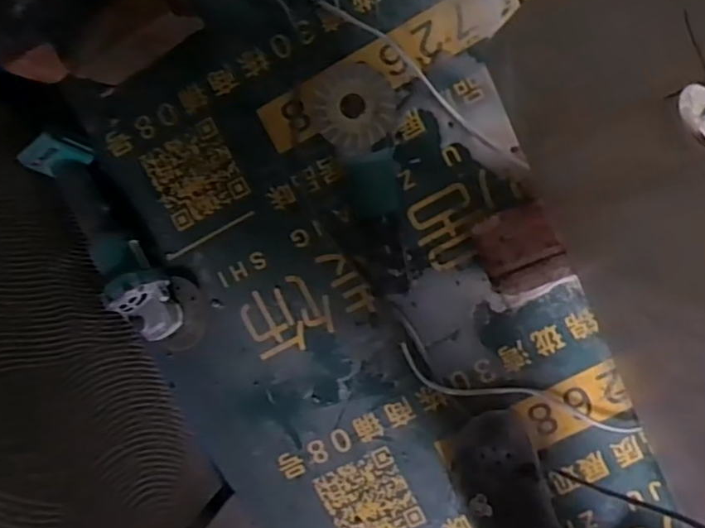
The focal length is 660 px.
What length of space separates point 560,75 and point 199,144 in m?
0.483

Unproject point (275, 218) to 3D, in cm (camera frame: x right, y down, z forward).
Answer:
(-10.2, -6.1, 87.1)

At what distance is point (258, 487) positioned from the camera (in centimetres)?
88.0

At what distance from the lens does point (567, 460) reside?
842mm

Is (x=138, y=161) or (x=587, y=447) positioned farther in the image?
(x=138, y=161)

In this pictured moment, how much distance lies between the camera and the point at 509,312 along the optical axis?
34.85 inches

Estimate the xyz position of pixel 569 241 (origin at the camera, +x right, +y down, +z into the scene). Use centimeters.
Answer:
(29.2, -3.1, 88.2)

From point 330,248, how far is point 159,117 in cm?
29.6

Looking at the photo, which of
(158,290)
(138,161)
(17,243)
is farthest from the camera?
(138,161)

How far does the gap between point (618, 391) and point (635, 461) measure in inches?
3.62

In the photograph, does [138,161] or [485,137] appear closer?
[485,137]

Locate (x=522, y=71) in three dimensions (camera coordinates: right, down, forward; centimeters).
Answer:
(21.3, -24.2, 82.2)

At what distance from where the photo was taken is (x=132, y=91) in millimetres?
884

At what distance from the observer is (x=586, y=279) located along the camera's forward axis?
89.8 centimetres

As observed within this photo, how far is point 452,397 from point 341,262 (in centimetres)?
23.0

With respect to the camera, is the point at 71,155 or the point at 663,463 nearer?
the point at 663,463

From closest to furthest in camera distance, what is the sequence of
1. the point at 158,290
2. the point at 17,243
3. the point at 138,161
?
the point at 17,243, the point at 158,290, the point at 138,161

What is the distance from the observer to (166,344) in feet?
3.023

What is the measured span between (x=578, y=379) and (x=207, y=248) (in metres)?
0.523

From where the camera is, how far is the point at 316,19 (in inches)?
33.21

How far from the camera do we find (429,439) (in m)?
0.861

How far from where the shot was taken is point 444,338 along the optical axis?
867 mm

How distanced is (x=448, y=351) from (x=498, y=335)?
7.3 cm
